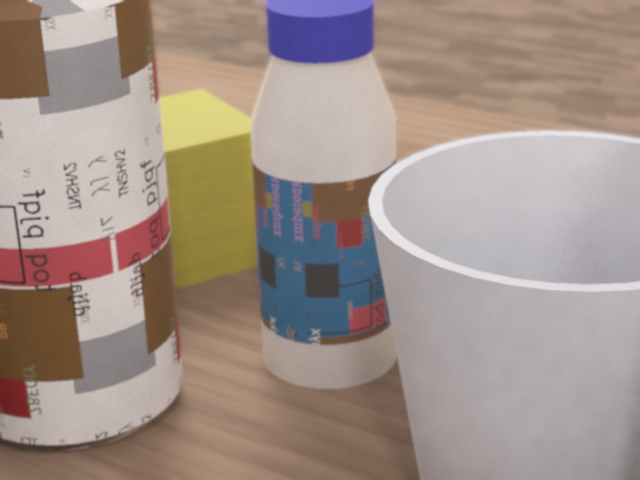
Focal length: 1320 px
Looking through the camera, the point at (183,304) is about 447mm away.
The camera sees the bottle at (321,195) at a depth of 369mm.
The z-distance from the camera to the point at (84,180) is 333mm.
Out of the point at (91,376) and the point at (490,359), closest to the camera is the point at (490,359).
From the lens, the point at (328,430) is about 375mm away.
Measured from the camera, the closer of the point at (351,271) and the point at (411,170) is the point at (411,170).
